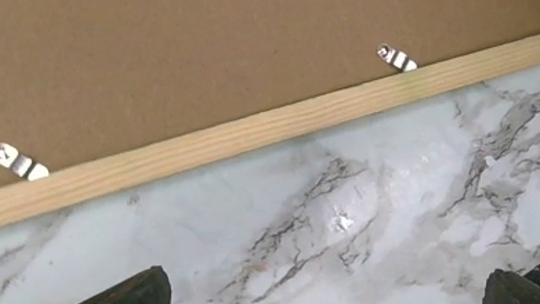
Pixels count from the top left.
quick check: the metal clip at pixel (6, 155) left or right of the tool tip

left

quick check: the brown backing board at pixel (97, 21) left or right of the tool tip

left

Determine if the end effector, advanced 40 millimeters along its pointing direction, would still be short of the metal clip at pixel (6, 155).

yes

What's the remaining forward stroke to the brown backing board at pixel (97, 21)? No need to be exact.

5 inches

